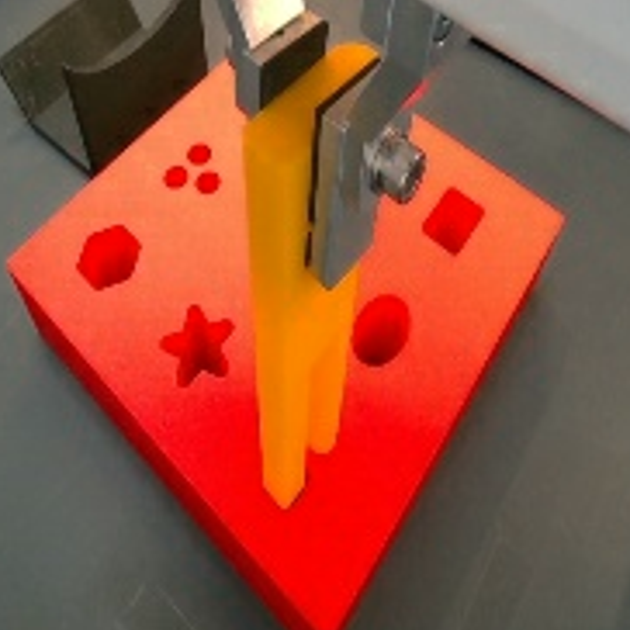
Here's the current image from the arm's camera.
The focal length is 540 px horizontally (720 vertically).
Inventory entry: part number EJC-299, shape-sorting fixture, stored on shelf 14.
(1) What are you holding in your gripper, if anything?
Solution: A yellow-orange pronged piece
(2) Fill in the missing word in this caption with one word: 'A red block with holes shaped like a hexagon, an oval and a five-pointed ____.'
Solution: Star
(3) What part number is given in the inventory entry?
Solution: The part number is EJC-299.
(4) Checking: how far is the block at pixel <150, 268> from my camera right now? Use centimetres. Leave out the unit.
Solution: 29
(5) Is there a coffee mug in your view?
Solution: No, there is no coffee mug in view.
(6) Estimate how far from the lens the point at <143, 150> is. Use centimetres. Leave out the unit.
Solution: 33
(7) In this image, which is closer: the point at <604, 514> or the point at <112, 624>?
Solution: point at <112, 624>
